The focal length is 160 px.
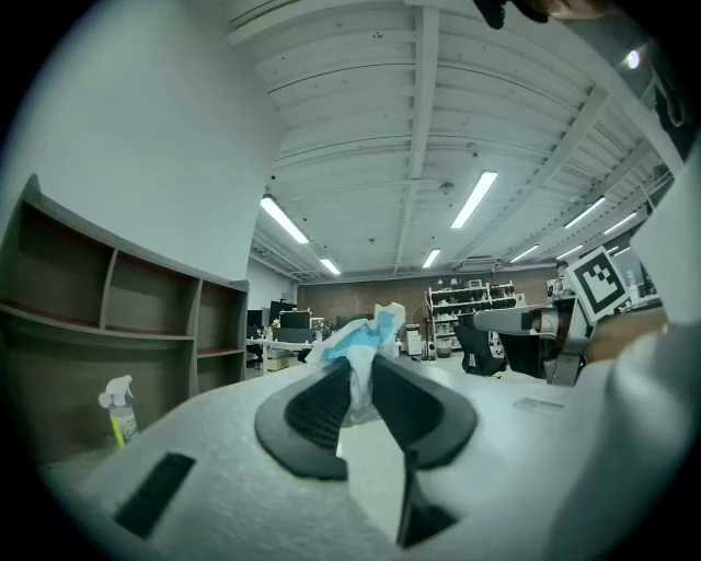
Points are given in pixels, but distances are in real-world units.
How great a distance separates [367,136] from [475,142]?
1.232 meters

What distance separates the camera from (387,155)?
5.215 feet

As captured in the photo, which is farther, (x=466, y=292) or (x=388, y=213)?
(x=466, y=292)

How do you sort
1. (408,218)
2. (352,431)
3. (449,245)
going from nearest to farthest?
(352,431) → (408,218) → (449,245)

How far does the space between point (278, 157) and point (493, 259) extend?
6060 mm

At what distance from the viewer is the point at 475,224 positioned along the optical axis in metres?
2.912

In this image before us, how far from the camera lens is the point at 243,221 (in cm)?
83.6

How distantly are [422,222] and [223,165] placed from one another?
3.111 meters

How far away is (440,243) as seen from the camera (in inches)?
151.45

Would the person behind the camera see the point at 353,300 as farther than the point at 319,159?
Yes

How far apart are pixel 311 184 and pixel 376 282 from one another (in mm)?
3783

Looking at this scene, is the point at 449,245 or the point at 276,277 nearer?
the point at 449,245

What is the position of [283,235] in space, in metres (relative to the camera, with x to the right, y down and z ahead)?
(-1.471, -0.885, 3.167)

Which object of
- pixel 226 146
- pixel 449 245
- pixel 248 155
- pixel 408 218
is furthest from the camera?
pixel 449 245

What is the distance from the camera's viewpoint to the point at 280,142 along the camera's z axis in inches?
45.31

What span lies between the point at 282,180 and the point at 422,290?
4768 mm

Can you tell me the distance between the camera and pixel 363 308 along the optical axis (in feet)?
16.673

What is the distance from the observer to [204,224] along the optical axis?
57.8cm

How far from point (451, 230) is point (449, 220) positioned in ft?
1.431

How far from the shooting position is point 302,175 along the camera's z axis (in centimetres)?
184.2

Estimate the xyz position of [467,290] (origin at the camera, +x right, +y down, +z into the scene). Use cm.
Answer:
(353.9, 40.4, 463.3)

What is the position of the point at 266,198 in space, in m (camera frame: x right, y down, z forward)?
(-0.983, -0.885, 1.610)

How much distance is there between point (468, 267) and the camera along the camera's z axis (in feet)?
15.710
